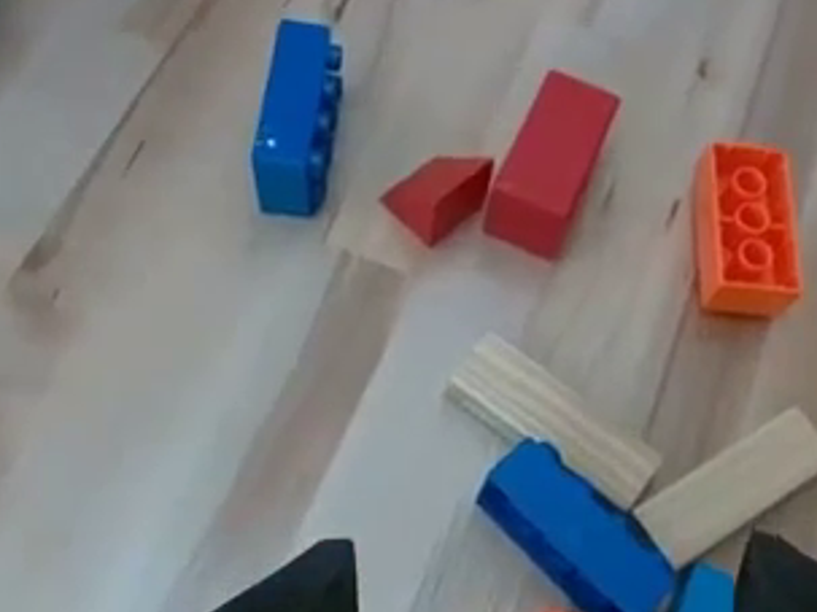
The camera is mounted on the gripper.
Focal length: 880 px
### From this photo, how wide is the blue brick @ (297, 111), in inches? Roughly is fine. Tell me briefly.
The width across the blue brick @ (297, 111) works out to 1 inch.

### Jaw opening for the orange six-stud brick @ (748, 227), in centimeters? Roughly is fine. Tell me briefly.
The width across the orange six-stud brick @ (748, 227) works out to 4 centimeters.

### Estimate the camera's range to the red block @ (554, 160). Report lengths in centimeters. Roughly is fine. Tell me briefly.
In this image, the depth of the red block @ (554, 160) is roughly 32 centimeters.

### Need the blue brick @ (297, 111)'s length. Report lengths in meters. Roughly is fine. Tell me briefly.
The estimate for the length of the blue brick @ (297, 111) is 0.07 meters.

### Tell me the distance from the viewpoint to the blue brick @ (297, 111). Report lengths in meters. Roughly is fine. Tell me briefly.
The camera sees the blue brick @ (297, 111) at a depth of 0.31 meters.

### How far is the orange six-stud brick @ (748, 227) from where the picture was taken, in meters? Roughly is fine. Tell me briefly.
In this image, the depth of the orange six-stud brick @ (748, 227) is roughly 0.34 meters.

